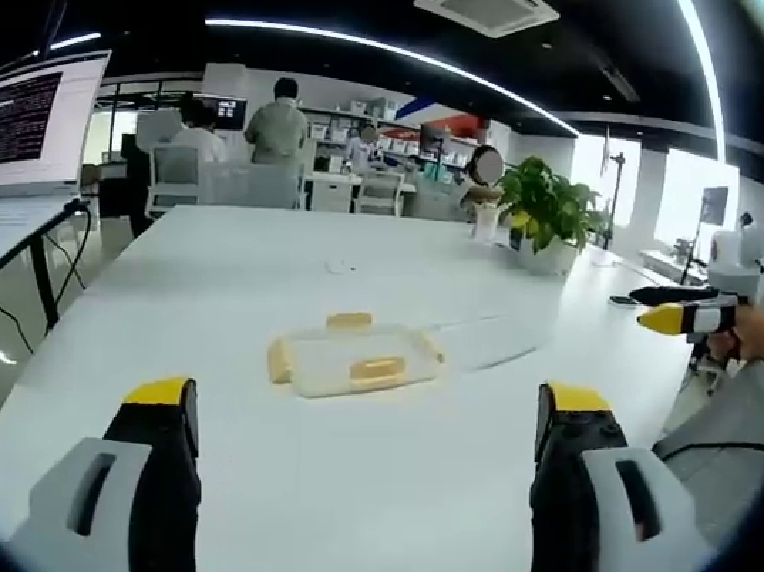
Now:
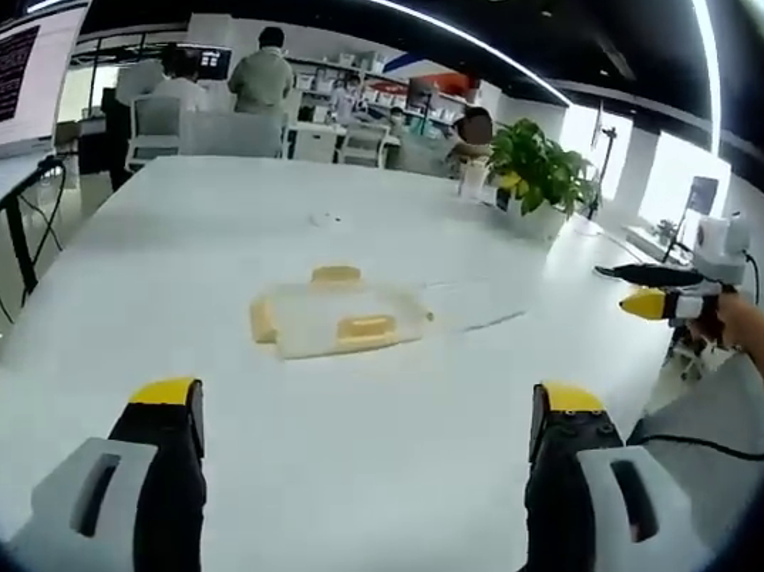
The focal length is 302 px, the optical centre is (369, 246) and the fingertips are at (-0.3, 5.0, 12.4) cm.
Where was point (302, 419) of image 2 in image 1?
[315, 451]
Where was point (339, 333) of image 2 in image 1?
[352, 375]
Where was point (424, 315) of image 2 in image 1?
[435, 356]
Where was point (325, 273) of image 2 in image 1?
[339, 320]
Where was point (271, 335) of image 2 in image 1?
[286, 375]
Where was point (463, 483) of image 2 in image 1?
[471, 510]
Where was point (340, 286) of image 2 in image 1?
[354, 331]
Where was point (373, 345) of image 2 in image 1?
[386, 385]
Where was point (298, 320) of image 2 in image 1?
[313, 363]
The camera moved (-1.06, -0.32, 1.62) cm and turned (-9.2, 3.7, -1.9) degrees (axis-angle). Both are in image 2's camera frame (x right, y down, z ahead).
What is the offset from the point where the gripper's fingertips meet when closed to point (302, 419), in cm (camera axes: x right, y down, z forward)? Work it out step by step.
Match in image 1: (315, 451)
Lens distortion: too large to triangulate
Depth ≈ 20.2 cm
Right of the camera ≈ -5.2 cm
Down from the camera ≈ 13.4 cm
Offset = (right, down, depth) − fingertips = (-5.2, 13.4, 20.2) − (-0.3, 5.0, 12.4) = (-4.9, 8.4, 7.8) cm
Would the fingertips close on that exact spot? no
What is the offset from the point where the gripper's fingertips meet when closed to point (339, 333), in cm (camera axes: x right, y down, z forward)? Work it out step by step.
Match in image 1: (352, 375)
Lens distortion: too large to triangulate
Depth ≈ 27.8 cm
Right of the camera ≈ -2.9 cm
Down from the camera ≈ 8.3 cm
Offset = (right, down, depth) − fingertips = (-2.9, 8.3, 27.8) − (-0.3, 5.0, 12.4) = (-2.6, 3.3, 15.4) cm
Would the fingertips close on that exact spot? no
